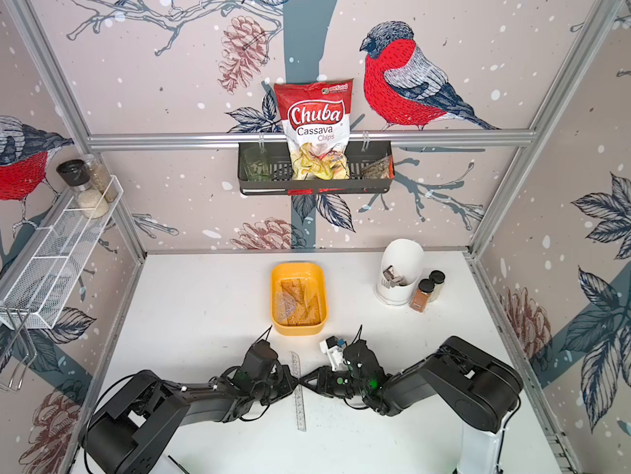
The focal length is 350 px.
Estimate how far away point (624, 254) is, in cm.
71.7
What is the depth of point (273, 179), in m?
0.942
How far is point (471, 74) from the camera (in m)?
0.856
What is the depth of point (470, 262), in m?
1.234
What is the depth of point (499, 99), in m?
0.902
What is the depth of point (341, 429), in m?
0.851
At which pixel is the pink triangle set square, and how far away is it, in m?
(308, 306), 1.077 m
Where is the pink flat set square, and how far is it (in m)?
(286, 304), 1.079 m
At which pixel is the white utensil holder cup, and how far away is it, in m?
(405, 256), 1.023 m
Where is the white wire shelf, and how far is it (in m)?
(63, 248), 0.807 m
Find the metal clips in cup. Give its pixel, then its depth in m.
(390, 279), 1.047 m
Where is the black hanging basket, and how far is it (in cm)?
(262, 168), 91.8 cm
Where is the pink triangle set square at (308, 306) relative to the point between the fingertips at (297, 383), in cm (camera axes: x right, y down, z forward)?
3.6, -18.7, 17.0
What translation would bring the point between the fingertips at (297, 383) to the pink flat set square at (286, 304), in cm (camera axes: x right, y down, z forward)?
-3.1, -19.3, 17.2
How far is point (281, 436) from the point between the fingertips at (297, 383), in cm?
13.5
